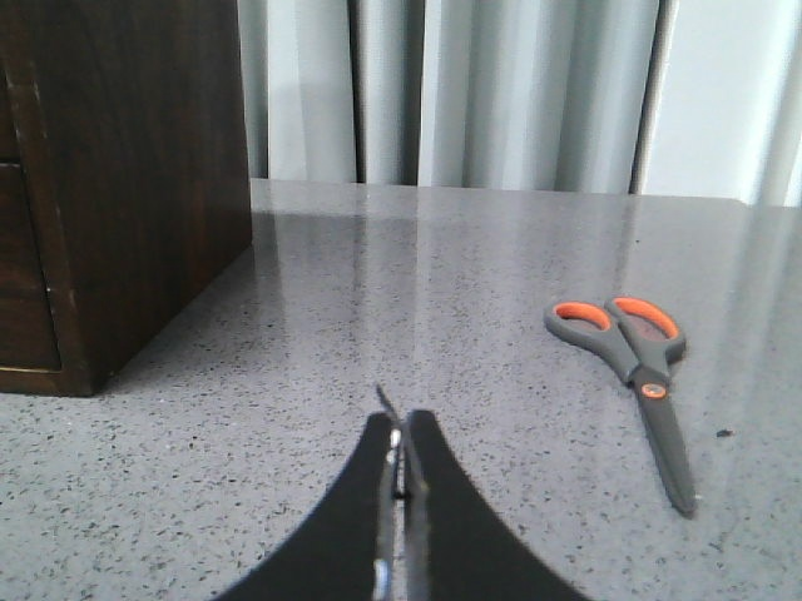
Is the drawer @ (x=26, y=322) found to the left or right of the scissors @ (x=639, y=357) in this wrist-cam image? left
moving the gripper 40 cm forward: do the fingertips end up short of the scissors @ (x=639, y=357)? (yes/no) No
